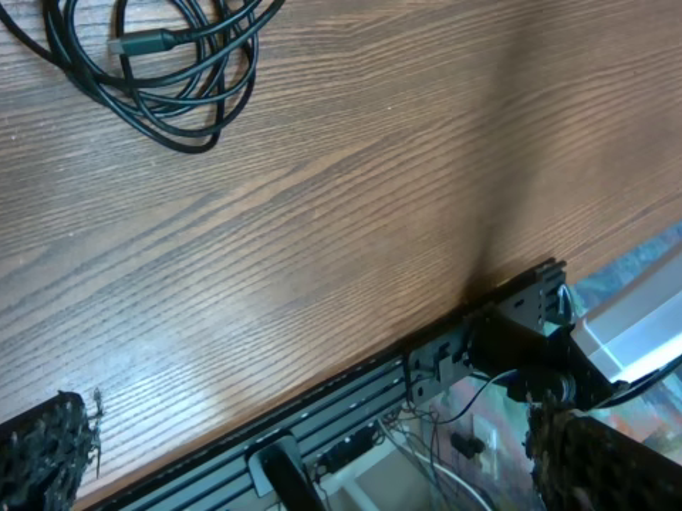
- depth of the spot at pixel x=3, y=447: 6.8 centimeters
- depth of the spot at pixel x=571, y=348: 37.2 centimeters
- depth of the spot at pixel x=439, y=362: 46.0 centimeters
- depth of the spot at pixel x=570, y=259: 59.6 centimeters
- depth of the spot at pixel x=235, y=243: 34.8 centimeters
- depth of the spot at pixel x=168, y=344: 34.2 centimeters
